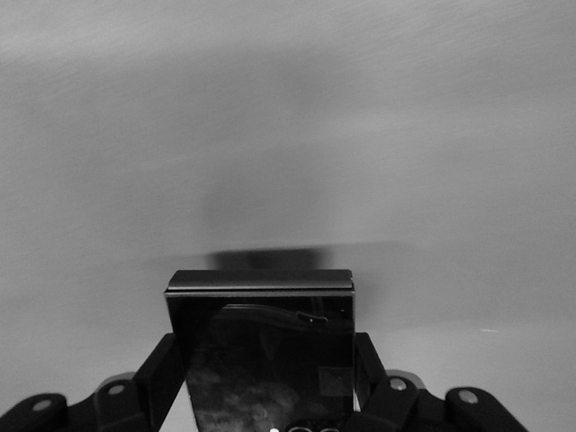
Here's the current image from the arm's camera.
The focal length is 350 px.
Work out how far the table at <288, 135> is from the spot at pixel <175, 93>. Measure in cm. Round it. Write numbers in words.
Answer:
four centimetres
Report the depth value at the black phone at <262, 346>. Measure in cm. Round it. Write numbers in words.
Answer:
fourteen centimetres
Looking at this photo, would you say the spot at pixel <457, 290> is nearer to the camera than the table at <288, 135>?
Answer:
nope
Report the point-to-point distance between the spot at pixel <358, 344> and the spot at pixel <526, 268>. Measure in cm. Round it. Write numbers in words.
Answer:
nine centimetres
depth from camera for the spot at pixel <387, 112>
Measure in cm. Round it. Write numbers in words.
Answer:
thirteen centimetres
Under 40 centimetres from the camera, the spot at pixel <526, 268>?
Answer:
yep
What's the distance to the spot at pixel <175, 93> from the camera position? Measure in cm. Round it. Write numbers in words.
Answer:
thirteen centimetres
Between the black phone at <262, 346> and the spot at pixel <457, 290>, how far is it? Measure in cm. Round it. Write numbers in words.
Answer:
ten centimetres
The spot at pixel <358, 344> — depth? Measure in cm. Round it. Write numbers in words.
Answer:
fourteen centimetres
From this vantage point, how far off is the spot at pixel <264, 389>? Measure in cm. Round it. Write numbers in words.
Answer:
fourteen centimetres
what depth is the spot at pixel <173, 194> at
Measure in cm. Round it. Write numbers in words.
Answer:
fourteen centimetres
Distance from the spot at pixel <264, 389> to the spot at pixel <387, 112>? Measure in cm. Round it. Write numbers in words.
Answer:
twelve centimetres
